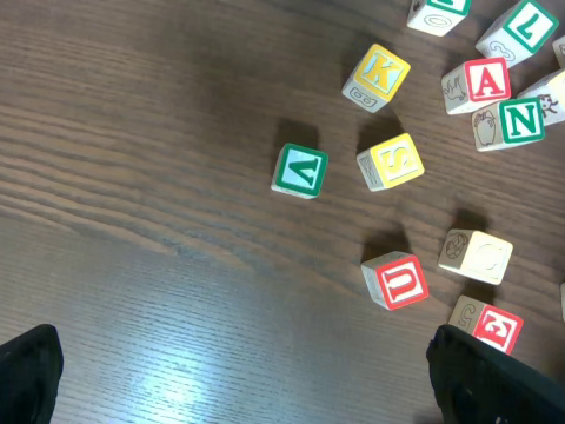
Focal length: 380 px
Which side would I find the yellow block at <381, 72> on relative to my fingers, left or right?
right
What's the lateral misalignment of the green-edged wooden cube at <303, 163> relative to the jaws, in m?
Around 0.041 m right.
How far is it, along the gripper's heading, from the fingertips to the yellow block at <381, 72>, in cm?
About 20.6 cm.
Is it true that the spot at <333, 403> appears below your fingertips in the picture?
Yes.
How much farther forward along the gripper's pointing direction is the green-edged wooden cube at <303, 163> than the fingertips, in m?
Something like 0.175 m.
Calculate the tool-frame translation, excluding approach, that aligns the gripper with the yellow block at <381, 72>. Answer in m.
Go 0.096 m right and 0.044 m up.
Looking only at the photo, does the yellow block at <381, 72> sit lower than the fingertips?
No.
